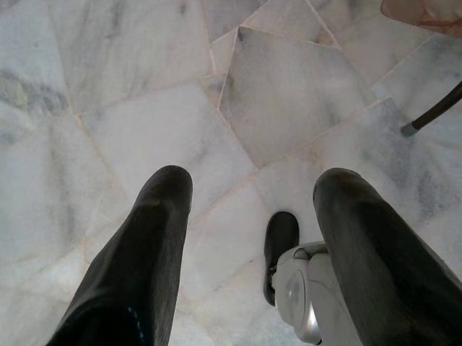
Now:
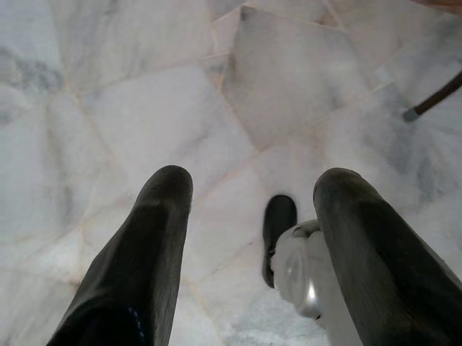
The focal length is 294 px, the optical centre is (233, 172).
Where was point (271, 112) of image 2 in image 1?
[269, 129]
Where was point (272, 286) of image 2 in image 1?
[273, 304]
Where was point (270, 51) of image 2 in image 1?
[267, 70]
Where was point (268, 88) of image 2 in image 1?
[266, 105]
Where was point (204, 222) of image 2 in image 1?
[205, 239]
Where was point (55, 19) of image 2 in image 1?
[60, 44]
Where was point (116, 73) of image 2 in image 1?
[118, 94]
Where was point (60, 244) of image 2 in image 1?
[62, 263]
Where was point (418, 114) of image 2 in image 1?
[416, 129]
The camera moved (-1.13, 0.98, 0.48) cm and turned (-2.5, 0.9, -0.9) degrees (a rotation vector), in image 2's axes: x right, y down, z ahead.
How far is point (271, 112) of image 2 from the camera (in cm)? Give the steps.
Same point in image 1: (269, 129)
Lens distortion: small
With the camera's turn undone = (269, 129) rotated by (2.5, -0.9, 0.9) degrees = (265, 116)
Parallax in x = 265 - 271 = -6 px, too small to triangulate
Depth ≈ 64.5 cm
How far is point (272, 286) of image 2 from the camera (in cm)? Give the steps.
Same point in image 1: (273, 304)
Lens distortion: small
With the camera's turn undone = (273, 304) rotated by (2.5, -0.9, 0.9) degrees = (266, 289)
Parallax in x = 266 - 272 = -6 px, too small to triangulate
Depth ≈ 61.0 cm
